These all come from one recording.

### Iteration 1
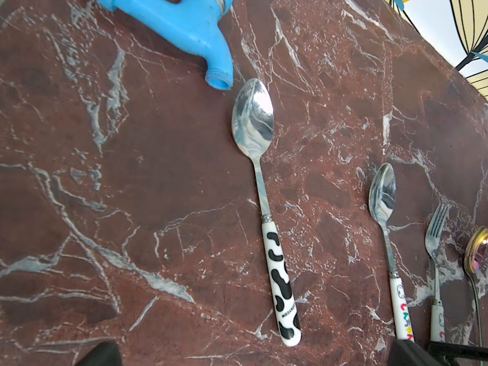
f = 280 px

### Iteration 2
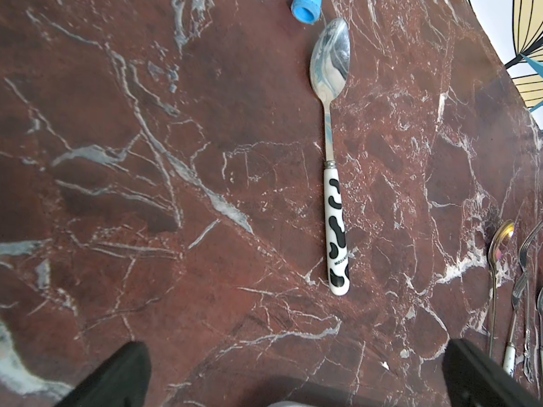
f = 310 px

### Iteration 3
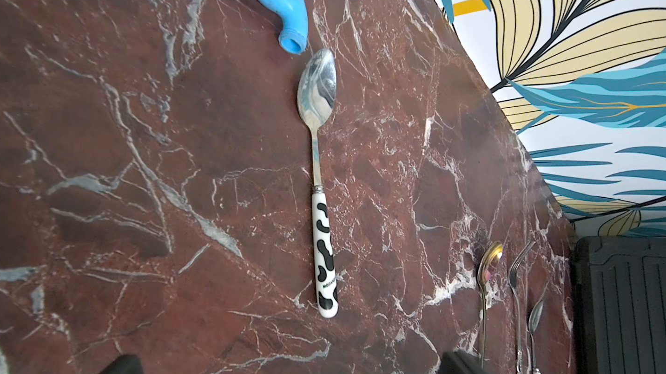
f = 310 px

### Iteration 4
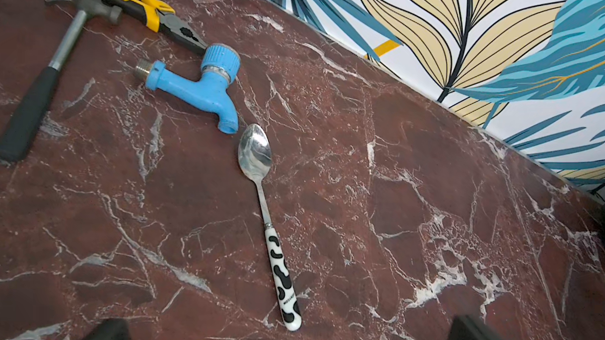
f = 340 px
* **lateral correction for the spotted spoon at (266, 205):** left
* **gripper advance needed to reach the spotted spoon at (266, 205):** 0.206 m
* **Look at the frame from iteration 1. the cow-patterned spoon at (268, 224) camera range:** 0.210 m
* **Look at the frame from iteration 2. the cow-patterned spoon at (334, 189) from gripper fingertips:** 0.134 m
